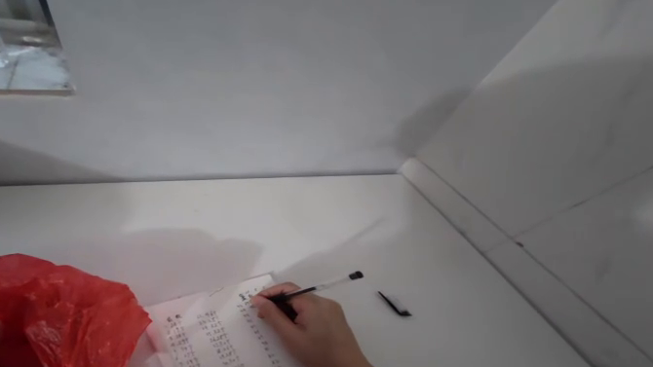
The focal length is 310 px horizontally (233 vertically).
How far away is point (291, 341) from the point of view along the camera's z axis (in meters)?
0.250

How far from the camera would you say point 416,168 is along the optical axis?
64.8 cm

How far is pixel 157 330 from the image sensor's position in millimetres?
234

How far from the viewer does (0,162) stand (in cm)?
29.8

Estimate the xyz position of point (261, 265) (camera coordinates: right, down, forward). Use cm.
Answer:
(-7.4, 13.1, 35.9)

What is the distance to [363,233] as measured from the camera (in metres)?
0.482

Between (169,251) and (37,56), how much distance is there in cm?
33.2

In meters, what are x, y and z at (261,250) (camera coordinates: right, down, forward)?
(-0.078, 0.112, 0.384)

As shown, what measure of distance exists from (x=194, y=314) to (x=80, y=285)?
0.126m

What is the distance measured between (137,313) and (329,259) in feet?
0.897

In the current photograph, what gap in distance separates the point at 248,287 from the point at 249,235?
107 millimetres

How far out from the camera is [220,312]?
278 mm

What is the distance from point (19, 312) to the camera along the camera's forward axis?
170mm

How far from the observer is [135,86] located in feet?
1.096

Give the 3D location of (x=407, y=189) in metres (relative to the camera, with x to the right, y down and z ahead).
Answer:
(0.139, 0.022, 0.641)

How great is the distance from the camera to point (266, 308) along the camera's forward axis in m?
0.274
